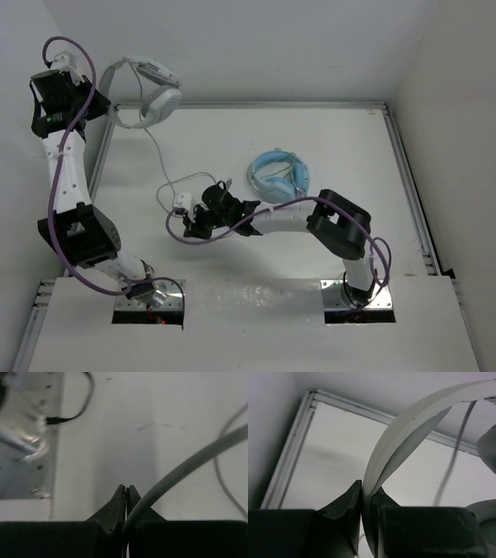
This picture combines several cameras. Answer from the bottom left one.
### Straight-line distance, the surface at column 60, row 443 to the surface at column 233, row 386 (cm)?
24.1

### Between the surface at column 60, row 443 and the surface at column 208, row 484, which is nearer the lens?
surface at column 208, row 484

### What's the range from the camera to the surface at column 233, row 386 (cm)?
24.3

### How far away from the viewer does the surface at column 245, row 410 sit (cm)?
23.4

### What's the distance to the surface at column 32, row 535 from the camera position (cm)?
3.3

